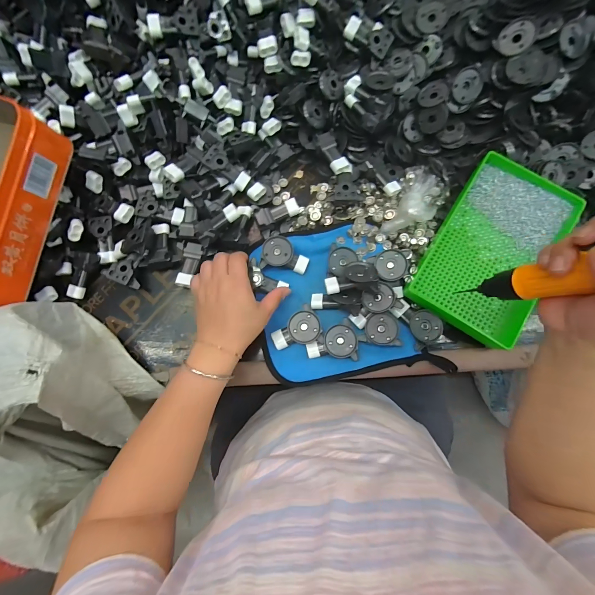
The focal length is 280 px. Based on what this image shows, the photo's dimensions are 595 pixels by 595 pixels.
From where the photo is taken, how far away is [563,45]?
1.203 feet

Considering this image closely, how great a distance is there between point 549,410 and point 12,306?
565 millimetres

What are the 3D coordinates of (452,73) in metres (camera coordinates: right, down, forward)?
(0.231, -0.334, 0.422)

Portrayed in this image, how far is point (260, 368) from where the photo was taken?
0.403m

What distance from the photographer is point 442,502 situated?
24.1 cm

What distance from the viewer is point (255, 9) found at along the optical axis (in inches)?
14.73

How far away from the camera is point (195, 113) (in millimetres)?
387

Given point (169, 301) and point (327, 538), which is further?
point (169, 301)

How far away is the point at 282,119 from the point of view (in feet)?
1.435

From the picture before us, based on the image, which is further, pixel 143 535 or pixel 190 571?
pixel 143 535

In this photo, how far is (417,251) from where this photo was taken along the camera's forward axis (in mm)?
413

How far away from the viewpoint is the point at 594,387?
0.790ft

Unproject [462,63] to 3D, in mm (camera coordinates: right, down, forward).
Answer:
(239, -339, 410)

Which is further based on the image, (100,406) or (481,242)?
(481,242)

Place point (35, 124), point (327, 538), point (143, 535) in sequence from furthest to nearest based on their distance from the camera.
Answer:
point (35, 124) → point (143, 535) → point (327, 538)

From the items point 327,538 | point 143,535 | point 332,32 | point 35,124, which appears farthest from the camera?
point 332,32

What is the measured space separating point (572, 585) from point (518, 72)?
54.7 centimetres

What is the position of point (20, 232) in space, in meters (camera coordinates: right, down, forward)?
(-0.327, -0.077, 0.334)

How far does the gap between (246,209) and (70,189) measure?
27.0 cm

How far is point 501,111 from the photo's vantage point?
0.407 meters

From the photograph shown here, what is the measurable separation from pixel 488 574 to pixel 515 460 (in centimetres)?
15.4

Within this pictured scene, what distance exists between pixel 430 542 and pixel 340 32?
59.3 cm

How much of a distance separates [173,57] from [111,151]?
15.2 centimetres
